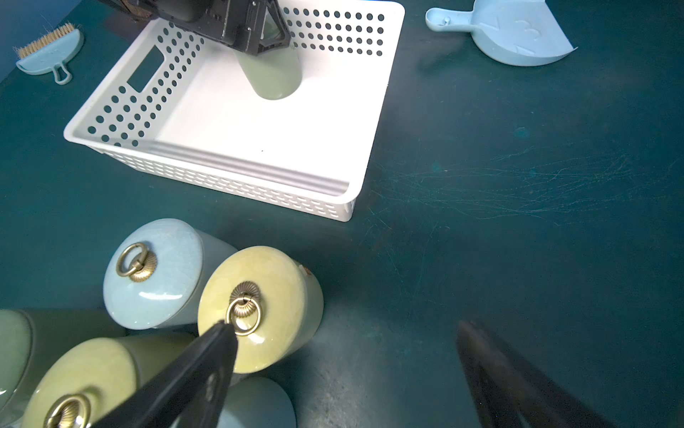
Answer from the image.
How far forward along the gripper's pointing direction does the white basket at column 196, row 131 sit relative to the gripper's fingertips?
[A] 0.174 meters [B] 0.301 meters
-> [B] 0.301 meters
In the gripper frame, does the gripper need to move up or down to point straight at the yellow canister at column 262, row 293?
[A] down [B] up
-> [A] down
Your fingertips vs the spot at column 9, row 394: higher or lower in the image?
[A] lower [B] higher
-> [B] higher
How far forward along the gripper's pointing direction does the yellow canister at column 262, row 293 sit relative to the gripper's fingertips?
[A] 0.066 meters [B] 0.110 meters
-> [A] 0.066 meters
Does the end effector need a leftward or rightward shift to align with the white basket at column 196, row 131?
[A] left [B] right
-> [A] left
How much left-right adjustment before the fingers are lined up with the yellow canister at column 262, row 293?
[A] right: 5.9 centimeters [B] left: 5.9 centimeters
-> [B] left: 5.9 centimeters
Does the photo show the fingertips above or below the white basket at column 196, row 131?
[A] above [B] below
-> [B] below
